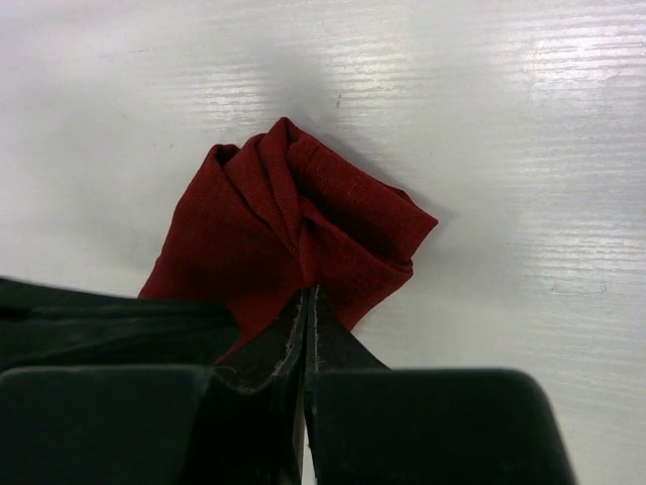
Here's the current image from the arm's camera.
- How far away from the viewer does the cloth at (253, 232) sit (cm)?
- 16.9 cm
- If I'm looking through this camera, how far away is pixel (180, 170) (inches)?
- 7.6 in
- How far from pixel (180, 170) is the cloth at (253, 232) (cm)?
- 5.7 cm
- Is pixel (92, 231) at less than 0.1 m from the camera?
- No
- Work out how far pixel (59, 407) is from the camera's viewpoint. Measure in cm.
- 3.2 cm
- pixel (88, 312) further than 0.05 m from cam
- Yes
